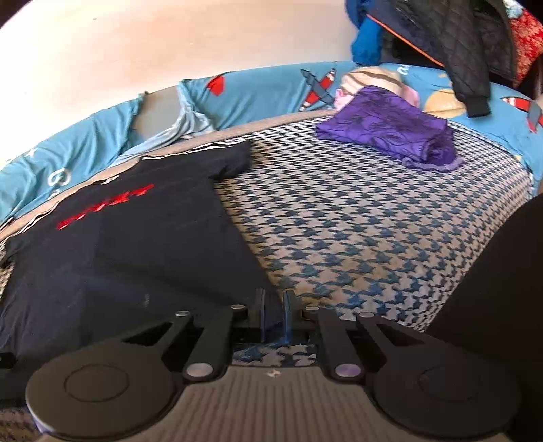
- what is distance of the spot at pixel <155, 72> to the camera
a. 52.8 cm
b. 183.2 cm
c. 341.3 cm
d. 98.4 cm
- a
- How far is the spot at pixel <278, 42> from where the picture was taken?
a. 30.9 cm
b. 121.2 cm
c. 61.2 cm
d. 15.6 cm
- c
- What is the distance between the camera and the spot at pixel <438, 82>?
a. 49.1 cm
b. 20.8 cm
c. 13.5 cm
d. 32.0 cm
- a
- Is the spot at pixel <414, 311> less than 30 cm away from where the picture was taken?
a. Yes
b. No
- a
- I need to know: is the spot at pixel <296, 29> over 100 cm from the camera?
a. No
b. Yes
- a
